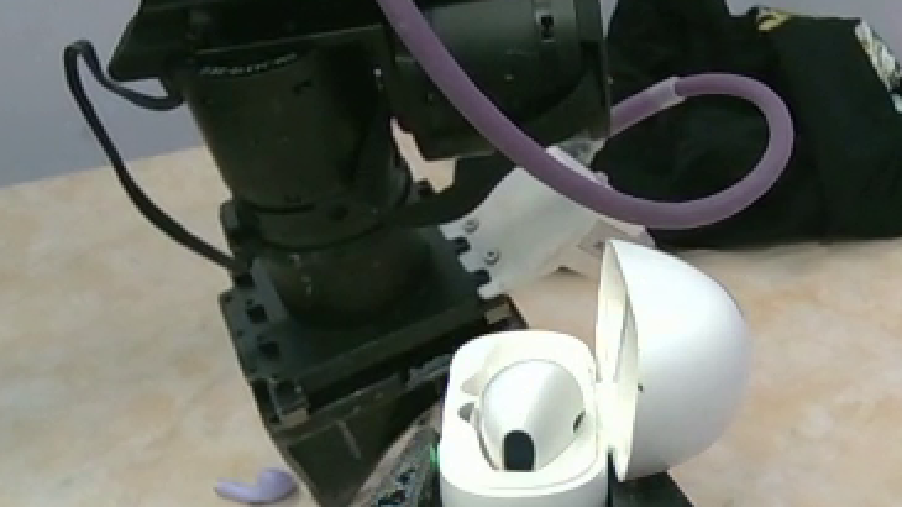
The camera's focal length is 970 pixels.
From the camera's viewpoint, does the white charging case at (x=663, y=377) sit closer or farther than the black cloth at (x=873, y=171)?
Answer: Closer
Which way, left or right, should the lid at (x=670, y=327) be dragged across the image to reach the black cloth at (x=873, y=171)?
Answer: Right
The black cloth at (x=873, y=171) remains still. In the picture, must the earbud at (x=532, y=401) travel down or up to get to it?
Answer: Up
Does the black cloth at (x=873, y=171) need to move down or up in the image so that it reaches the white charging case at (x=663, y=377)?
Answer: Down
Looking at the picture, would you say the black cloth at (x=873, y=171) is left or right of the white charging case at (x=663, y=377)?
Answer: Right
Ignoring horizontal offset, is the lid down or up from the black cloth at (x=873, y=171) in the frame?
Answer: Down
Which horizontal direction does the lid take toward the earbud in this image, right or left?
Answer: Left
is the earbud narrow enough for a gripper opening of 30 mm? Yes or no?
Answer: Yes
